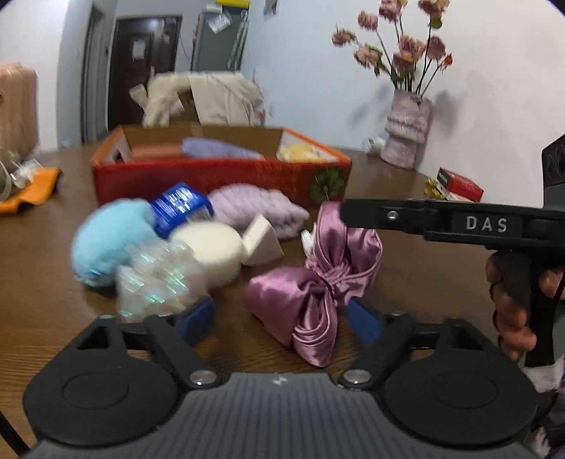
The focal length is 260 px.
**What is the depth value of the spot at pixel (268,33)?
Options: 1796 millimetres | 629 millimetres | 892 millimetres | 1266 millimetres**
1796 millimetres

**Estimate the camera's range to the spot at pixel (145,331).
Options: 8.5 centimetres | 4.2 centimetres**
8.5 centimetres

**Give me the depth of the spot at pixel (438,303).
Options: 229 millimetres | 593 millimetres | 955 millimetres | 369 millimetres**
229 millimetres

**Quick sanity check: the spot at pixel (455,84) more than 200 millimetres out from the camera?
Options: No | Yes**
Yes

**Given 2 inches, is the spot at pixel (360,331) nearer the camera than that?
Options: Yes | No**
No

